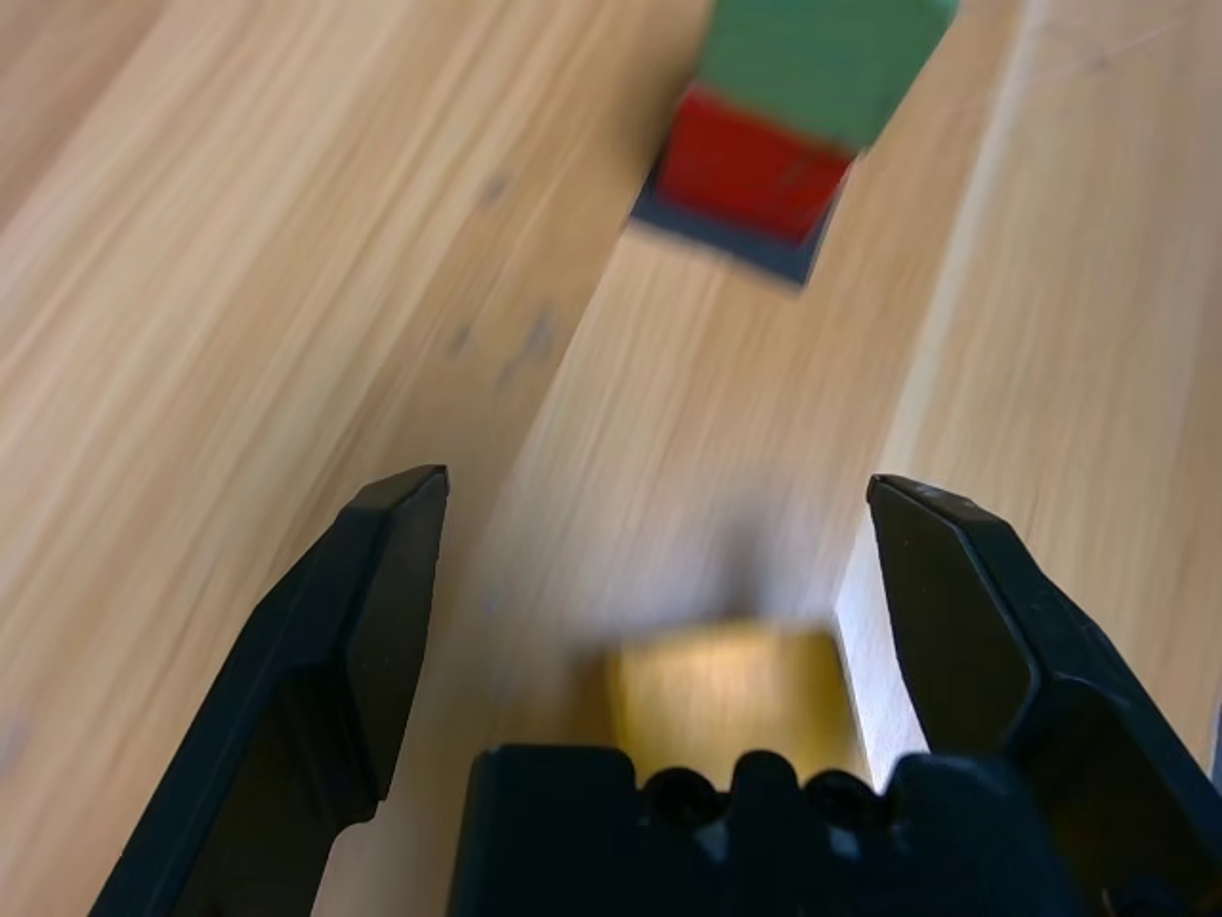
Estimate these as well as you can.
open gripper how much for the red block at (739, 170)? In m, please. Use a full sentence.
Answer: In reality, the red block at (739, 170) is 0.039 m wide.
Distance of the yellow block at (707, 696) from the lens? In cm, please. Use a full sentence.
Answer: From where the picture was taken, the yellow block at (707, 696) is about 12.5 cm away.
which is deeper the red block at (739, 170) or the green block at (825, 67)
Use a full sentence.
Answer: Of the pair the red block at (739, 170) and the green block at (825, 67), the one farther out is the red block.
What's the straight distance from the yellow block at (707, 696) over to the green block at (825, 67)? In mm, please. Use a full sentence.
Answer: The actual distance between the yellow block at (707, 696) and the green block at (825, 67) is close to 117 mm.
